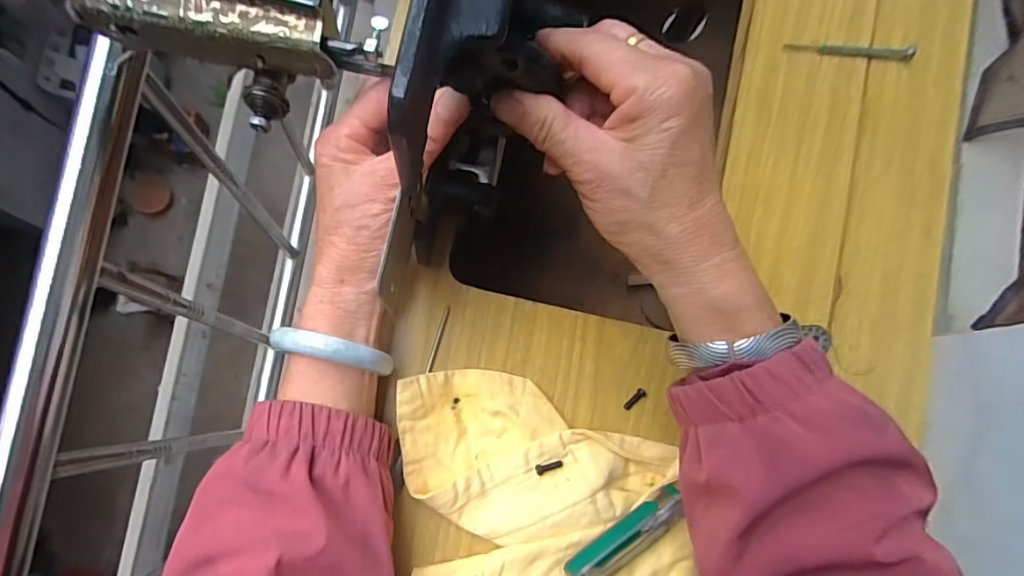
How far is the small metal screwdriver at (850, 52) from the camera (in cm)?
39.1
